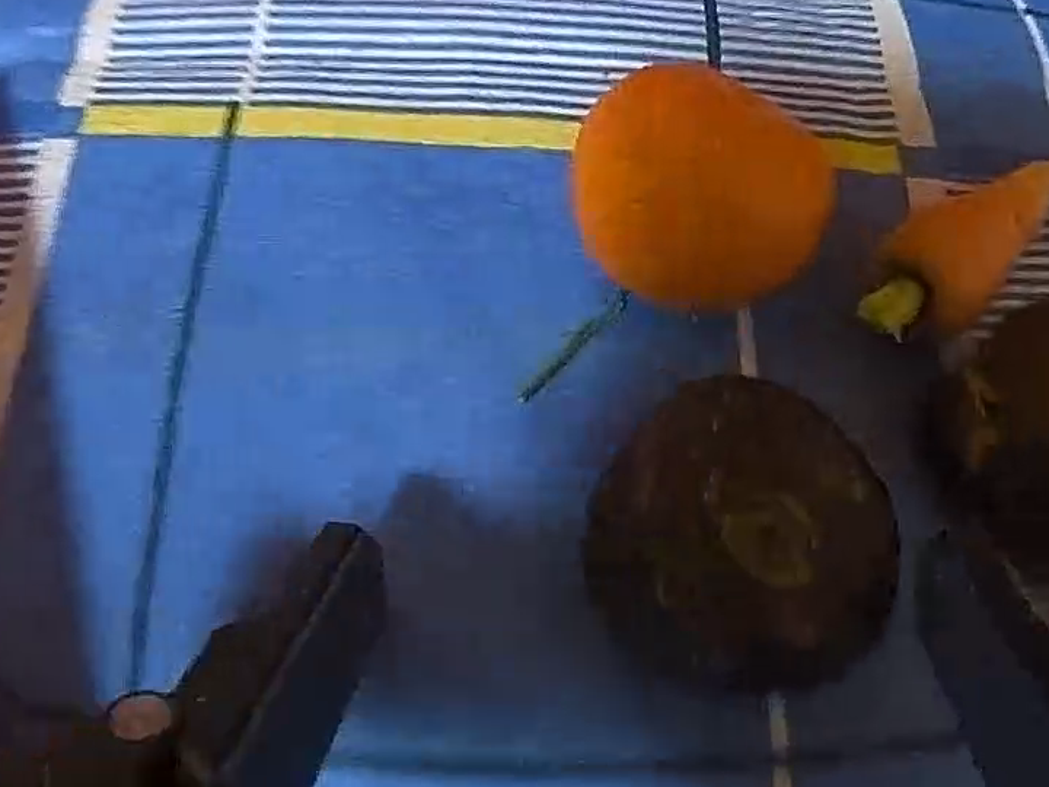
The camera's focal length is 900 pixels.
Suppose a camera move to centre the blue checked cloth at (261, 261) is too large. Which side of centre will the blue checked cloth at (261, 261) end up on, left or right?
right
If the image is split into two equal columns numbered 0 and 1 from the left, which holds the blue checked cloth at (261, 261), column 1 or column 0?
column 0
